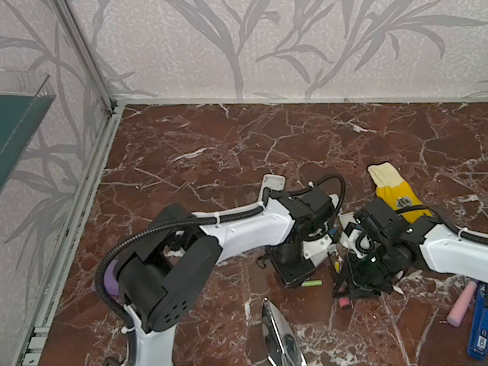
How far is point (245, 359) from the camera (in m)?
0.808
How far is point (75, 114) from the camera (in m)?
1.125
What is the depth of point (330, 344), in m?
0.826
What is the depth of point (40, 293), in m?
0.942
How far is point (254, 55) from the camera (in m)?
1.175
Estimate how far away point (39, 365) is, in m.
0.805
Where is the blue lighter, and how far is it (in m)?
(482, 322), 0.808 m
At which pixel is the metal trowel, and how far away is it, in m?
(286, 358), 0.808 m
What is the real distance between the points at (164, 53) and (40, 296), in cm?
66.2
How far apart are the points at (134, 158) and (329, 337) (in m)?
0.665
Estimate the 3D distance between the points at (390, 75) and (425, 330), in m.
0.688
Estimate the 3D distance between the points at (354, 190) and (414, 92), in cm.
41.0
